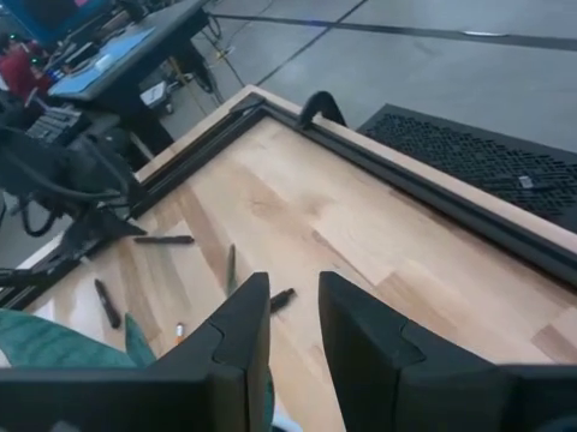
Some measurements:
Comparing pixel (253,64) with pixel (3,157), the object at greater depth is pixel (253,64).
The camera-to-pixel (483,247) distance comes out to 35.9 cm.
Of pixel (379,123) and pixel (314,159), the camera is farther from pixel (379,123).
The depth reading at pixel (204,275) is 50.4 cm.
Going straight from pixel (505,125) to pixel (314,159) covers 143.1 cm.
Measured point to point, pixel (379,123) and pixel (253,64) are 281.4 cm apart.
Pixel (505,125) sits 167.6 cm from the camera.
